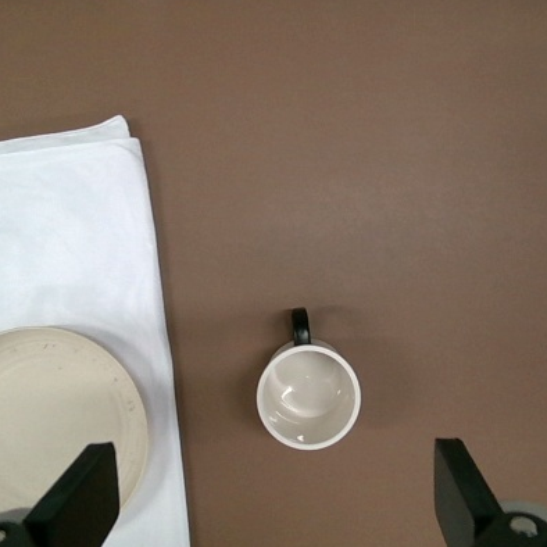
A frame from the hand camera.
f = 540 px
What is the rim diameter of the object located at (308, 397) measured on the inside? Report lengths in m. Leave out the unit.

0.089

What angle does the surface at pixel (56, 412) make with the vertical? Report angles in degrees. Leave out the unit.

90

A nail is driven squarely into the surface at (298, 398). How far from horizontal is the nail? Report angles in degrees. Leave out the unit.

87

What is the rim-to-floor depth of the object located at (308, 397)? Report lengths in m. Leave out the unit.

0.077

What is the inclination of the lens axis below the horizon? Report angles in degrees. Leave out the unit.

87

